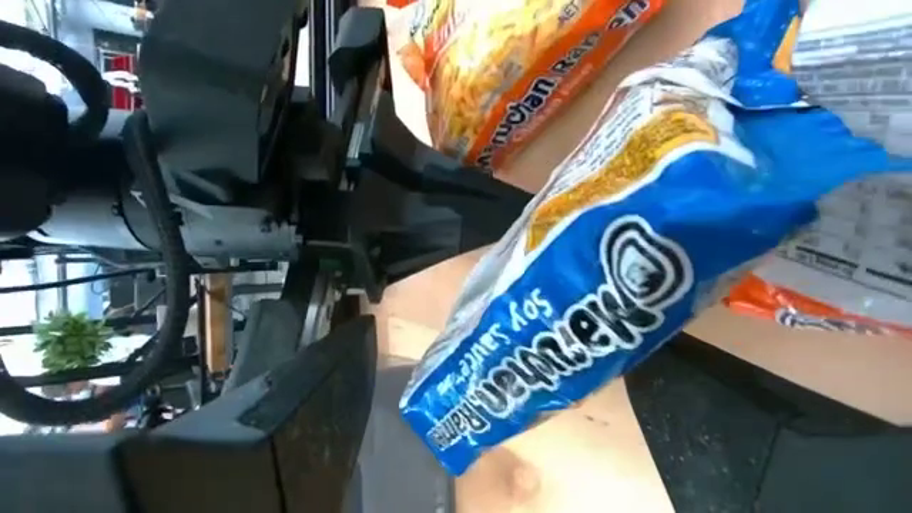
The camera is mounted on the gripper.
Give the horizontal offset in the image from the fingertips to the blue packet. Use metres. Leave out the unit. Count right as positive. +0.022
